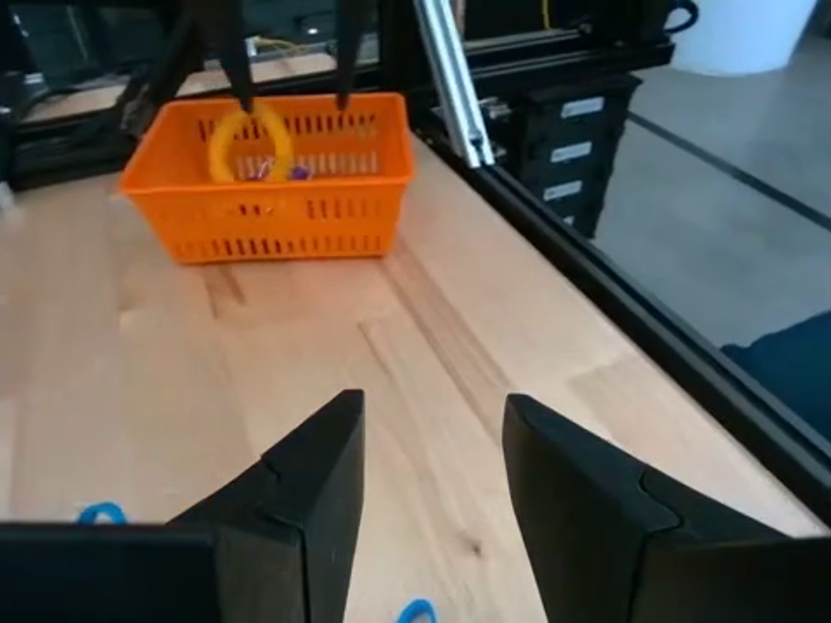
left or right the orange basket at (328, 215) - left
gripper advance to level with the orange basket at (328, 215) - 19.2cm
